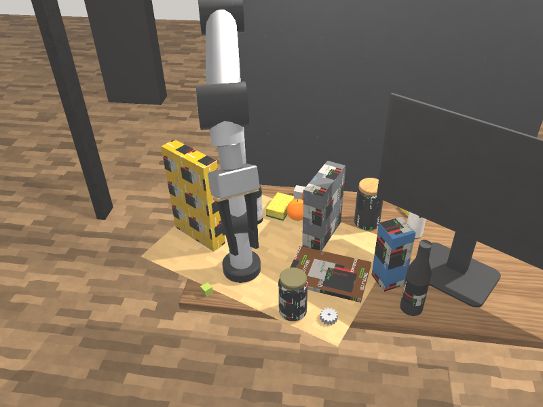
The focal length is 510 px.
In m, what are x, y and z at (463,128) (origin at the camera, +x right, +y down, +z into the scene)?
(0.457, -0.179, 1.221)

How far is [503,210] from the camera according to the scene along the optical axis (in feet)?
4.130

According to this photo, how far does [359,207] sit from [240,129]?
0.720 meters

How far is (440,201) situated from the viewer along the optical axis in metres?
1.369

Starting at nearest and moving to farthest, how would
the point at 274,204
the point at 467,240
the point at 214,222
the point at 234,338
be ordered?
the point at 467,240, the point at 214,222, the point at 274,204, the point at 234,338

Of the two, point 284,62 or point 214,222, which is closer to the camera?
point 214,222

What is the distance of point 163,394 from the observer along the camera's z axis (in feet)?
7.081

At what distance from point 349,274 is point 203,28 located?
2.551 ft

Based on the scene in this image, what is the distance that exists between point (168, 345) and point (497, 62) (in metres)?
1.781

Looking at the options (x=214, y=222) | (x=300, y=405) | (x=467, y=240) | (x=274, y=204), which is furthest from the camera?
(x=300, y=405)

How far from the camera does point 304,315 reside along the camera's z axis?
1.348 m

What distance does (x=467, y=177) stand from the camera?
1279 millimetres

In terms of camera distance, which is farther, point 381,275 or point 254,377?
point 254,377

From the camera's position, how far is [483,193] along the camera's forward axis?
1271mm

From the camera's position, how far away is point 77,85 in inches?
103.43

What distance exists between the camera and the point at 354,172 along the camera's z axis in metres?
2.025

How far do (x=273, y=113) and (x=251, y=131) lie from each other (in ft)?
0.404

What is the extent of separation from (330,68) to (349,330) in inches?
48.91

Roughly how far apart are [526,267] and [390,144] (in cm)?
55.1

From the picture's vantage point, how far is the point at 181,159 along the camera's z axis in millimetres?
1421

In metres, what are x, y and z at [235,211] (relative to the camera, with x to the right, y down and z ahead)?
(-0.092, 0.022, 1.328)

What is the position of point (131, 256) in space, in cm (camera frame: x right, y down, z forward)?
(-77.2, 29.3, 281.9)
